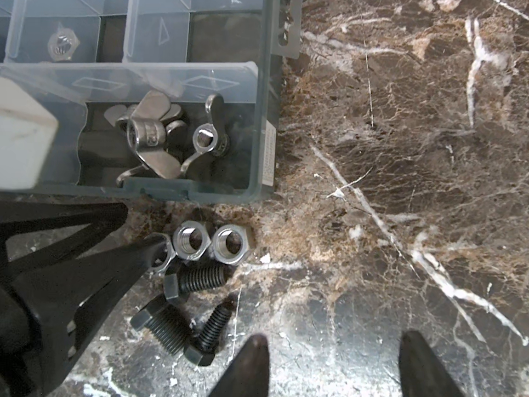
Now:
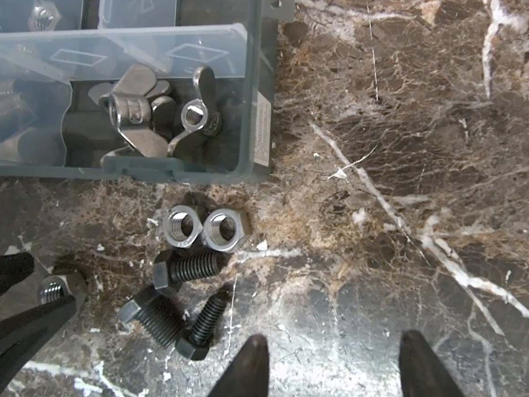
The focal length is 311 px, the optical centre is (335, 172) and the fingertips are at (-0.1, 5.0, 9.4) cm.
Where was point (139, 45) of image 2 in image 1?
[157, 75]
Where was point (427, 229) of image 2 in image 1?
[417, 244]
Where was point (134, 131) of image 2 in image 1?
[150, 153]
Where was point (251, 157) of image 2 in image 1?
[259, 179]
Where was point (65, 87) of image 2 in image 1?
[81, 108]
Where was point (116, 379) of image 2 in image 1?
[125, 385]
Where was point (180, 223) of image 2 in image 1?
[189, 237]
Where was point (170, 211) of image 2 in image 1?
[180, 226]
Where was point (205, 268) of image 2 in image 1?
[212, 280]
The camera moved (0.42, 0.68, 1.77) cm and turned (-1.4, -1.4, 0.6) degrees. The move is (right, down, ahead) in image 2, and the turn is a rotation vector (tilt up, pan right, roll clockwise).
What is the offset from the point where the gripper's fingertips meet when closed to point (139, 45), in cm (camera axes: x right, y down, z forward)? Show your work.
In image 1: (157, 75)
Lens distortion: small
Without the rotation = (157, 75) rotated by (1.4, 1.4, -0.6) degrees = (165, 70)
Shift in x = 165 − 139 = 26 px
Pixels from centre = 165 − 335 = -170 px
Depth = (focal length × move right − pixels from centre × move ahead) ÷ shift = (311 × 0.42 − (-170) × 1.77) ÷ 26 = (130.62 − (-300.9)) ÷ 26 = 431.52 ÷ 26 = 16.6 cm
Right of the camera ≈ -10.5 cm
Down from the camera ≈ -6.4 cm
Offset = (right, down, depth) − fingertips = (-10.5, -6.4, 16.6) − (-0.1, 5.0, 9.4) = (-10.4, -11.4, 7.2) cm
Is that point where the fingertips would close? no
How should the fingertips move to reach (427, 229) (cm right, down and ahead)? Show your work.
In image 1: (417, 244)
Lens distortion: small
Without the rotation = (417, 244) rotated by (1.4, 1.4, -0.6) degrees = (425, 236)
Shift in y = 236 − 229 = 7 px, too small to triangulate
Estimated depth ≈ 17.8 cm
Right of the camera ≈ 5.3 cm
Down from the camera ≈ 3.0 cm
Offset = (right, down, depth) − fingertips = (5.3, 3.0, 17.8) − (-0.1, 5.0, 9.4) = (5.4, -2.0, 8.4) cm
Is that point where the fingertips would close? no
